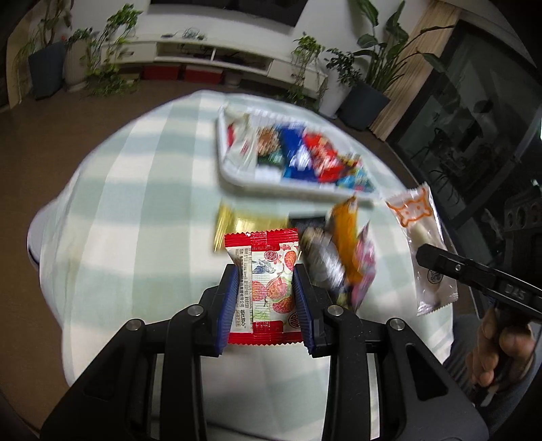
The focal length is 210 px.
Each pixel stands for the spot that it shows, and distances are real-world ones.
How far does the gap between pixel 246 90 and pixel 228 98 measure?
1571 mm

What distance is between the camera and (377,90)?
162.7 centimetres

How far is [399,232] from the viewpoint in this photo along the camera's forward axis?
342mm

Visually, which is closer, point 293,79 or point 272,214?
point 272,214

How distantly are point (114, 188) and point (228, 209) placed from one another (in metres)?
0.140

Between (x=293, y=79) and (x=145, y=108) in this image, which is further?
(x=293, y=79)

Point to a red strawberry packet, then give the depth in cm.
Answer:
[268,271], 11.2 cm

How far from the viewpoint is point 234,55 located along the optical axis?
4.857 ft

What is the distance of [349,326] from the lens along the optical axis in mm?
66

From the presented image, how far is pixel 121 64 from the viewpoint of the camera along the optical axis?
1096 mm

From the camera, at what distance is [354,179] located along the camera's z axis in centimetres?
31.5

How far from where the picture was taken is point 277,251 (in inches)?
4.65

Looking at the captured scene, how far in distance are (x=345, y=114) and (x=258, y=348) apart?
238.4 cm

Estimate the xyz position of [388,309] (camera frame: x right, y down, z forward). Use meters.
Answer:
(0.166, 0.122, 0.227)

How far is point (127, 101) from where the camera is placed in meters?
1.085

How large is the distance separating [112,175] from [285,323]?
0.809 feet

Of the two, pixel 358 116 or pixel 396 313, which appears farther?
pixel 358 116

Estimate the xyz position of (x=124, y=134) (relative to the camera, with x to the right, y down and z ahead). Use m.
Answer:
(-0.216, -0.129, 0.251)
